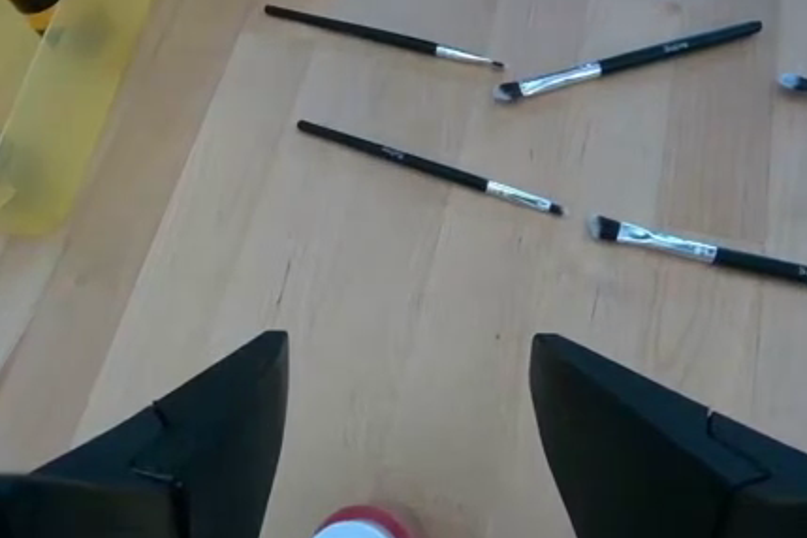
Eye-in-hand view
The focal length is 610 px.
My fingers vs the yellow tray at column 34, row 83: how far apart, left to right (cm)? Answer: With respect to the gripper tips, the lateral displacement of the yellow tray at column 34, row 83 is 15.6 centimetres left.
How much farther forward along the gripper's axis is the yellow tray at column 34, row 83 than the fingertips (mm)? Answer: Moving straight along its axis, the tool tip reaches the level of the yellow tray at column 34, row 83 after 191 millimetres.
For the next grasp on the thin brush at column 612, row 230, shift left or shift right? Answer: With respect to the fingers, the thin brush at column 612, row 230 is located on the right.
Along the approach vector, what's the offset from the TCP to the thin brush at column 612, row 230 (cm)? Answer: Moving straight along its axis, the tool tip reaches the level of the thin brush at column 612, row 230 after 16.8 centimetres.
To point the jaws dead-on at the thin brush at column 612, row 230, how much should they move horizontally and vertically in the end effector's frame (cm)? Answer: To line the gripper up with the thin brush at column 612, row 230 in its own frame, it should move 10.8 centimetres right and 3.0 centimetres down.
